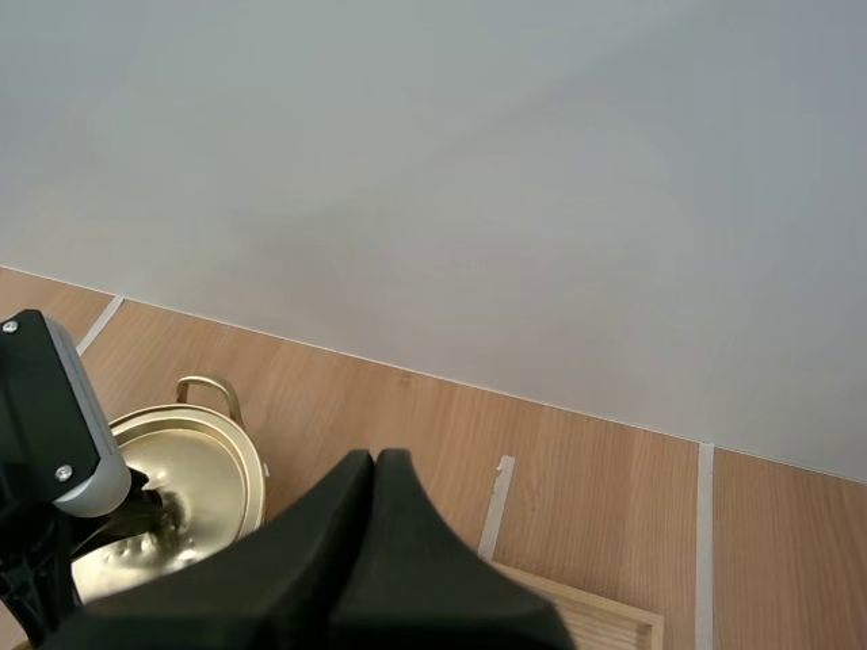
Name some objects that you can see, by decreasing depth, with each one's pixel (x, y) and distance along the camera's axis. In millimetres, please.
1. gold metal pot: [206, 471]; 391 mm
2. wooden tray: [594, 622]; 374 mm

